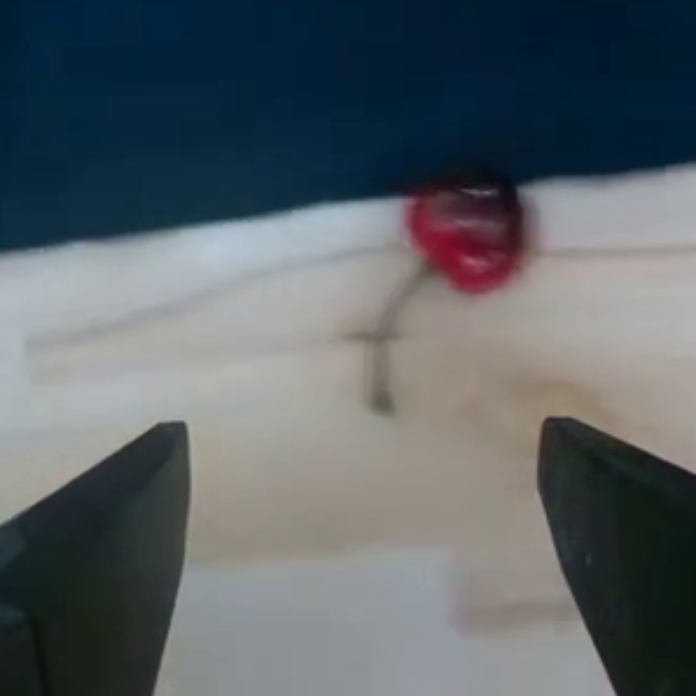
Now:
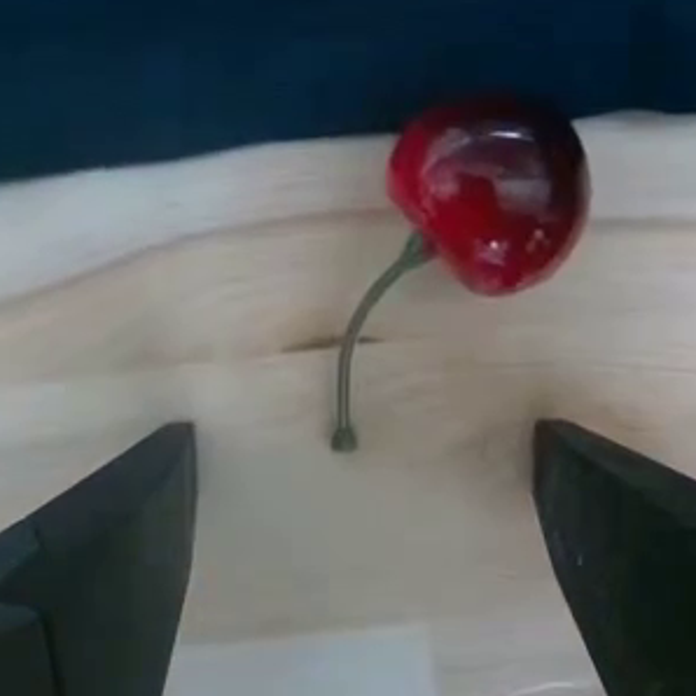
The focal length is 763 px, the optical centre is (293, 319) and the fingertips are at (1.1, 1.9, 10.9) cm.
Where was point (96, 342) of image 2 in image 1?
[214, 336]
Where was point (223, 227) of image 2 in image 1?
[295, 258]
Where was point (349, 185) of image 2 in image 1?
[374, 230]
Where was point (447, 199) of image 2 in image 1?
[442, 237]
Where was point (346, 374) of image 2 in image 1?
[381, 356]
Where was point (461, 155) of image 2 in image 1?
[449, 208]
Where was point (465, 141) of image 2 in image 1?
[452, 199]
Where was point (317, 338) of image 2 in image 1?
[360, 331]
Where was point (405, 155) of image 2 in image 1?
[412, 209]
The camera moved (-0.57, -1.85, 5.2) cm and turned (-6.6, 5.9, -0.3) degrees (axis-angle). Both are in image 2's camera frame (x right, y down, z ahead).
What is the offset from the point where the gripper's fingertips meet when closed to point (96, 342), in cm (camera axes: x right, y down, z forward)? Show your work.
In image 1: (214, 336)
Lens distortion: small
Corrected for the turn = (214, 336) rotated by (6.6, -5.9, 0.3) degrees = (133, 247)
Shift in y = 247 - 342 = -95 px
Pixels from centre = 247 - 319 = -72 px
Depth = (focal length * move down - pixels from centre * move ahead) / shift = (763 * (-1.85) - (-72) * 5.2) / (-95) = (-1411.55 - (-374.4)) / (-95) = -1037.15 / (-95) = 10.9 cm
Right of the camera = (x - centre x) * depth / focal length = (96 - 293) * 10.9 / 763 = -2.8 cm
Down from the camera = (y - centre y) * depth / focal length = (342 - 319) * 10.9 / 763 = 0.3 cm
Offset = (right, down, depth) - fingertips = (-2.8, 0.3, 10.9) - (1.1, 1.9, 10.9) = (-3.9, -1.6, 0.0) cm
If I closed now, would that point be between the fingertips? maybe
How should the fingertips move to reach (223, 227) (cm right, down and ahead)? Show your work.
In image 1: (295, 258)
Lens distortion: small
Corrected for the turn = (295, 258) rotated by (6.6, -5.9, 0.3) degrees = (216, 168)
Shift in y = 168 - 227 = -59 px
Pixels from centre = 168 - 319 = -151 px
Depth = (focal length * move down - pixels from centre * move ahead) / shift = (763 * (-1.85) - (-151) * 5.2) / (-59) = (-1411.55 - (-785.2)) / (-59) = -626.35 / (-59) = 10.6 cm
Right of the camera = (x - centre x) * depth / focal length = (223 - 293) * 10.6 / 763 = -1.0 cm
Down from the camera = (y - centre y) * depth / focal length = (227 - 319) * 10.6 / 763 = -1.3 cm
Offset = (right, down, depth) - fingertips = (-1.0, -1.3, 10.6) - (1.1, 1.9, 10.9) = (-2.1, -3.2, -0.3) cm
If I closed now, would that point be between the fingertips? no
